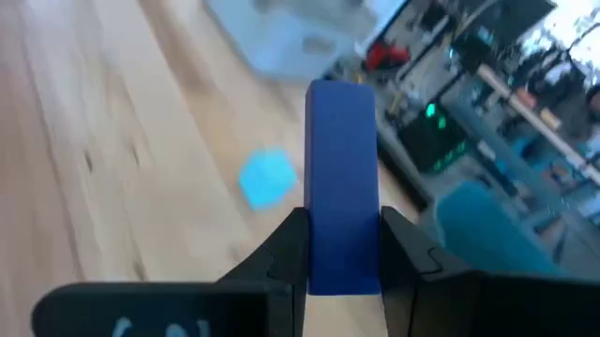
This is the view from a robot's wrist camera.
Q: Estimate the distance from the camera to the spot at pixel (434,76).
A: 3.092 m
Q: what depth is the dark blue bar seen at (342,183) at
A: 0.102 m
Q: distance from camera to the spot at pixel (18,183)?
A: 0.155 m
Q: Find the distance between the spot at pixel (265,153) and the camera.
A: 0.232 m
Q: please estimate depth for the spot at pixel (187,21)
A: 0.356 m
